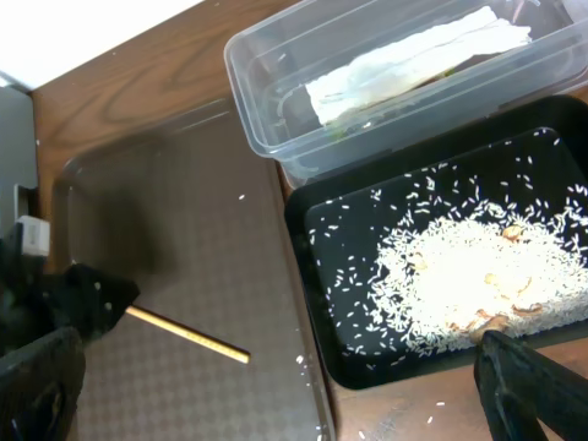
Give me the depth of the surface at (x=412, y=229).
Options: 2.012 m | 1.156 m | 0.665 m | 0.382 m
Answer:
0.382 m
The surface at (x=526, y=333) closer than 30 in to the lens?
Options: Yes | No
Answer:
Yes
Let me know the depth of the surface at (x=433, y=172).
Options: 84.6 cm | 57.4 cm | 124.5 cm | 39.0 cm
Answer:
39.0 cm
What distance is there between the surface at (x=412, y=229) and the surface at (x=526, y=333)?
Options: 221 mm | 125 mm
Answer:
125 mm
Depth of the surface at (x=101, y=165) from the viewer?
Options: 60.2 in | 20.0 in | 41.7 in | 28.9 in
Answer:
20.0 in
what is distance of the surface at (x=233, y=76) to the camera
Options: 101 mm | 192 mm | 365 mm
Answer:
365 mm
